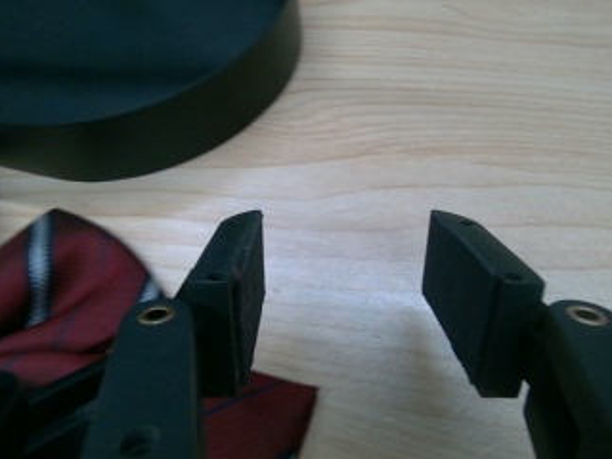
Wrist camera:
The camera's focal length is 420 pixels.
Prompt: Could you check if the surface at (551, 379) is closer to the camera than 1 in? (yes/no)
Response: No

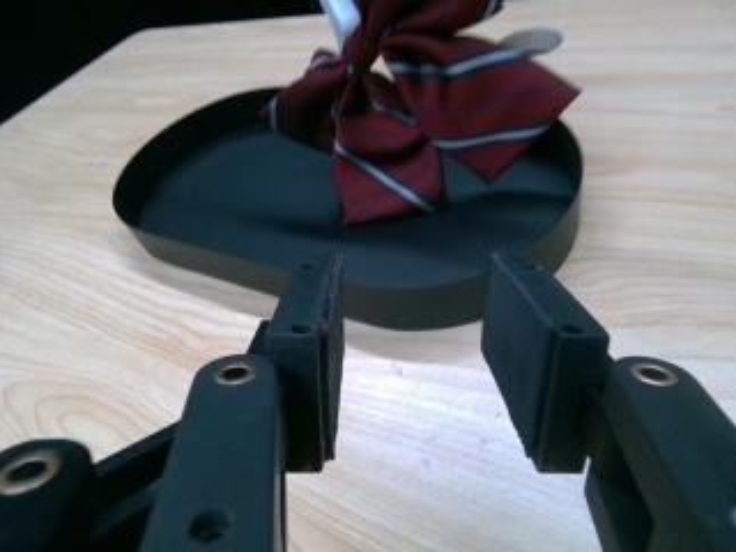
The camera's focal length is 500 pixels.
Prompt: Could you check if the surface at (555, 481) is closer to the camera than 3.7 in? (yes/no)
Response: No

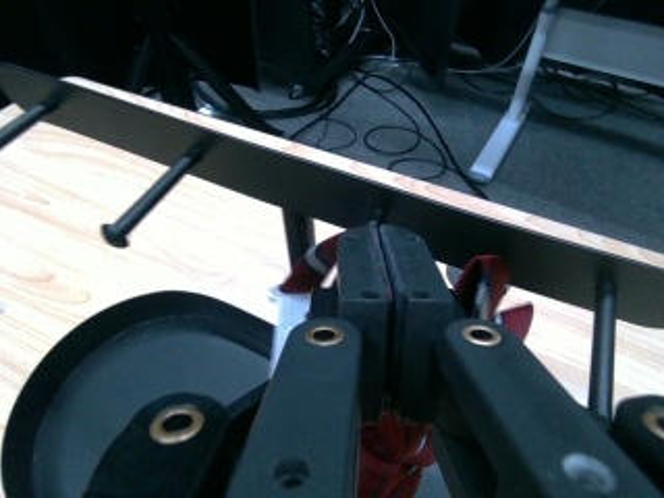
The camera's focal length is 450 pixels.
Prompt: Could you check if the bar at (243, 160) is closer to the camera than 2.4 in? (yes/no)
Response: No

